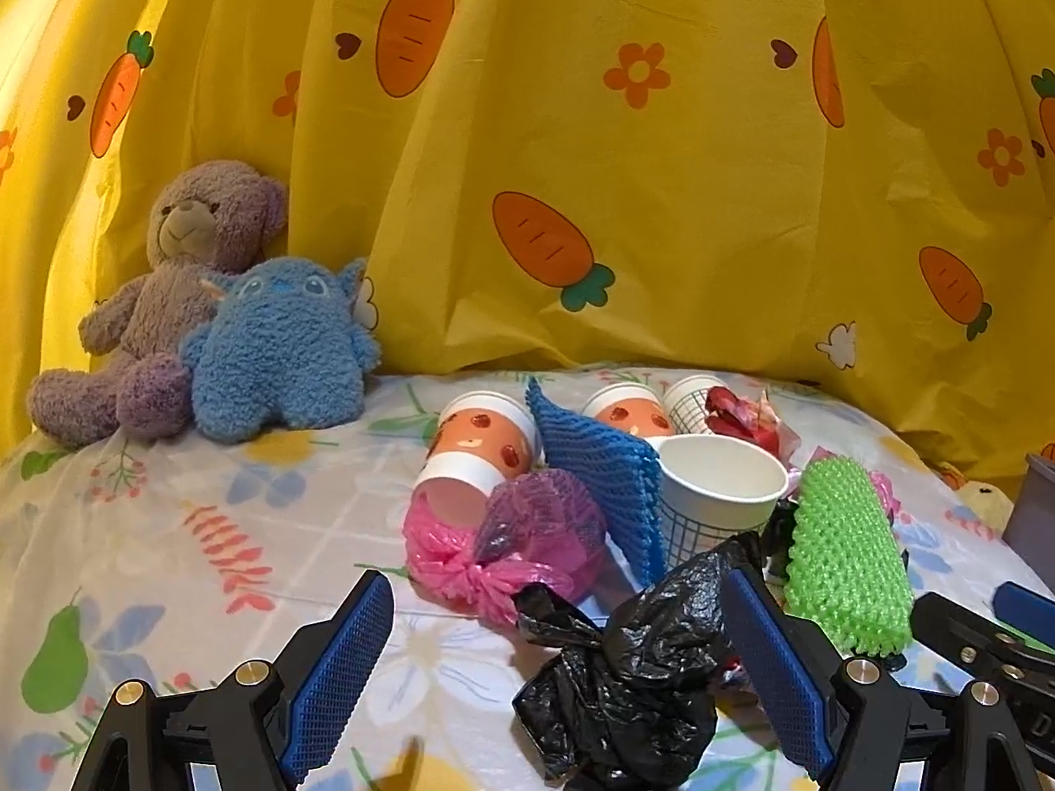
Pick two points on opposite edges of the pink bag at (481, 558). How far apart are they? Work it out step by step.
Physical size: about 9.9 cm
Edges: (410, 573), (606, 532)
Size in pixels = sqrt((606 - 410)^2 + (573 - 532)^2) = 200 px
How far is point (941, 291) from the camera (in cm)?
47.2
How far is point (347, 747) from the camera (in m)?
0.151
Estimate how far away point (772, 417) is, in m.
0.259
